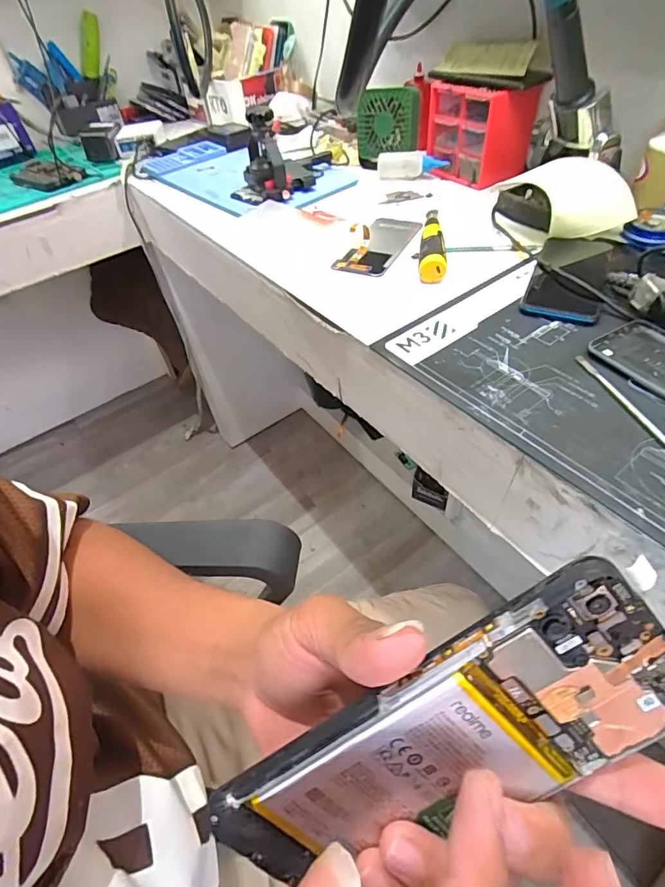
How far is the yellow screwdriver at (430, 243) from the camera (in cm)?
56.1
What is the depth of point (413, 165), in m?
0.713
